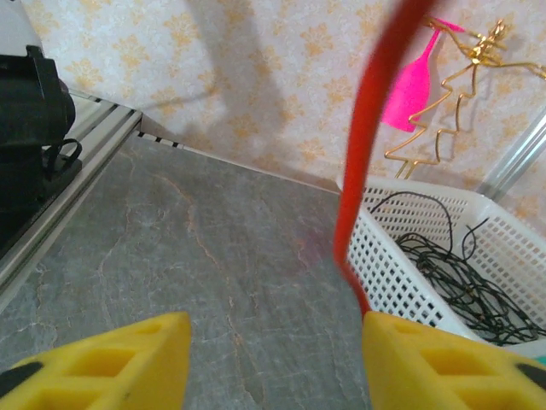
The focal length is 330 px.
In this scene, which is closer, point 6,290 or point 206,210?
point 6,290

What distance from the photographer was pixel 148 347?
0.229 ft

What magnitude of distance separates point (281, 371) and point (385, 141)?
49.7cm

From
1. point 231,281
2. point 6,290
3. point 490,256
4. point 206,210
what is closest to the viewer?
point 6,290

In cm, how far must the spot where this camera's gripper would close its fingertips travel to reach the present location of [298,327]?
26.4

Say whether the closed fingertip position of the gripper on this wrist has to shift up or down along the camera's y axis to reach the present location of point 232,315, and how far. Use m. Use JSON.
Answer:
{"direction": "down", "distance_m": 0.075}

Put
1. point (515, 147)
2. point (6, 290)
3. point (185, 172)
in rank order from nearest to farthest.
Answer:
point (6, 290) < point (185, 172) < point (515, 147)

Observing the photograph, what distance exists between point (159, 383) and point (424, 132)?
0.69 m

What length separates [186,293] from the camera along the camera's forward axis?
325mm

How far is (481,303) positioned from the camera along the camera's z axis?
1.523 feet

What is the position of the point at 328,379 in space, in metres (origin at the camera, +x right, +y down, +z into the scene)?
(0.047, 0.162, 0.303)

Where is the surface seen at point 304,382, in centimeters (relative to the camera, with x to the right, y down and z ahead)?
(2.4, 15.9, 29.3)

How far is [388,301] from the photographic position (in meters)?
0.35

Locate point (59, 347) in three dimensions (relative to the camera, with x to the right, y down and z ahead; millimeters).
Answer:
(-162, 108, 246)

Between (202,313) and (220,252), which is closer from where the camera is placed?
(202,313)

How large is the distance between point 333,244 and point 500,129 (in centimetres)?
45.3

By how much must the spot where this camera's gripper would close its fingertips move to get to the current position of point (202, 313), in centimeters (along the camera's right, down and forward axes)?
(-7.0, 6.9, 22.0)

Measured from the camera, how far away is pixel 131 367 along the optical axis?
0.206 ft

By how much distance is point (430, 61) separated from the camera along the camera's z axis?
56.6 cm

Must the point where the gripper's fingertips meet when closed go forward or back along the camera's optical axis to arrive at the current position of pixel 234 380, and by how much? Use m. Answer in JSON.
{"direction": "forward", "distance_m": 0.179}

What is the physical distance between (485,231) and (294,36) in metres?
0.46

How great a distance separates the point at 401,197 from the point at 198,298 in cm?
32.5

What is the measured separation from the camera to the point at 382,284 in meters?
0.36

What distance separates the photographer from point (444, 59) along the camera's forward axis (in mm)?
568

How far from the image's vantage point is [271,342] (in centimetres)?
31.4

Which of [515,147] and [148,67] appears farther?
[515,147]

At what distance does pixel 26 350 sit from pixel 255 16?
51.9 cm
